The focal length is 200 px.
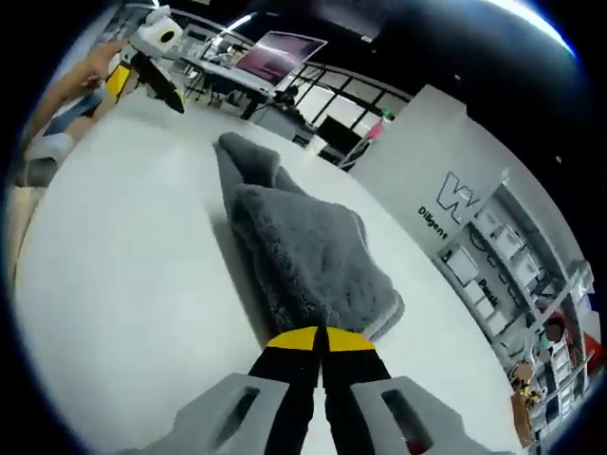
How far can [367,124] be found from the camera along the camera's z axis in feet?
11.309

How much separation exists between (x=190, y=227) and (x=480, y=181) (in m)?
2.952

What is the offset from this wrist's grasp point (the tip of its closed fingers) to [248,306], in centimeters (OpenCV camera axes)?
(-6.0, -0.4, 0.9)

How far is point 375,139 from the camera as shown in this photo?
2577 mm

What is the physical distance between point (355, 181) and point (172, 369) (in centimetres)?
113.0

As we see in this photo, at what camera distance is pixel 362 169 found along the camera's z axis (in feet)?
9.048

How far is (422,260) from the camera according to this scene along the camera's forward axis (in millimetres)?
742

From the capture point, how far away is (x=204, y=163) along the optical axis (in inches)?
9.35

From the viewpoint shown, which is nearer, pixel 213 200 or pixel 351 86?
pixel 213 200

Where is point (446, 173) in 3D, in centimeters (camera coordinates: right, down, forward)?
(175.7, -83.6, 217.1)

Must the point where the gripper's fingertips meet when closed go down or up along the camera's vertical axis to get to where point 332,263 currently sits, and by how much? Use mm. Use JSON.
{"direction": "up", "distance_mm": 33}

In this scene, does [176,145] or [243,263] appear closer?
[243,263]

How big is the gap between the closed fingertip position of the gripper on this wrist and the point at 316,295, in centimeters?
1.9

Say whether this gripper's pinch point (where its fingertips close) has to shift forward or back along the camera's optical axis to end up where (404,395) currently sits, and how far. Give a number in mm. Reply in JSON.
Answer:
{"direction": "back", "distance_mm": 78}

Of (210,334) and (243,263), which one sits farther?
(243,263)

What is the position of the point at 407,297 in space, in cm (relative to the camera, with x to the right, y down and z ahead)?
(17.8, 11.7, 34.4)

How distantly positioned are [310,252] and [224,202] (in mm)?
122

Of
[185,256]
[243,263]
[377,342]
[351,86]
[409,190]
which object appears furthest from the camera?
[351,86]

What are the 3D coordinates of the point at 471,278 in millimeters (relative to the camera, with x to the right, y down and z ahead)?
(1738, 462, 1684)

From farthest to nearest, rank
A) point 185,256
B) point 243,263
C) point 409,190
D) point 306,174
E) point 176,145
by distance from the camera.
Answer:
point 409,190, point 306,174, point 176,145, point 243,263, point 185,256

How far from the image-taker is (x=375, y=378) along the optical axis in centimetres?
6.0

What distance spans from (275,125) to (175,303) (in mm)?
2390

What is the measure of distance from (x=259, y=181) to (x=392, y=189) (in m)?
2.689

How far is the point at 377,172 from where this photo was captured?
2.661 m

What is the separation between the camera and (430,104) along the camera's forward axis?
2.082 meters

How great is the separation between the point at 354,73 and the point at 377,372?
5.088m

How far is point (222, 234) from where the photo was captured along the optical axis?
17.2cm
